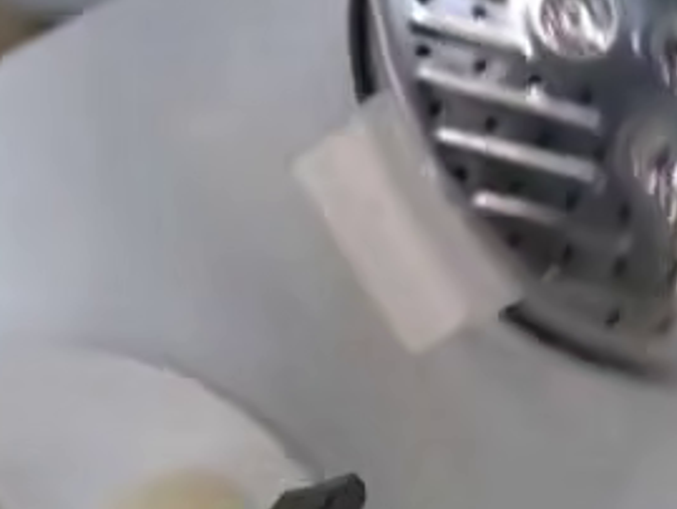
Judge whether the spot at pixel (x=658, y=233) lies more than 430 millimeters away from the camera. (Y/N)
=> N.
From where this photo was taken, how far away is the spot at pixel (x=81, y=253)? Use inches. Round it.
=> The range from the camera to the spot at pixel (x=81, y=253) is 19 inches.
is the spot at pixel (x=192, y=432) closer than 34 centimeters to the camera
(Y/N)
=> N.
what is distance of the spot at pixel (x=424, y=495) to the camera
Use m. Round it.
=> From where the picture was taken, the spot at pixel (x=424, y=495) is about 0.48 meters away.
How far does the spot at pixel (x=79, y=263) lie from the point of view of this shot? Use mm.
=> The z-distance from the camera to the spot at pixel (x=79, y=263) is 472 millimeters.
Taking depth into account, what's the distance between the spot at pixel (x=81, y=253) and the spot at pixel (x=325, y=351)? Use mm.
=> Taking depth into account, the spot at pixel (x=81, y=253) and the spot at pixel (x=325, y=351) are 139 millimeters apart.
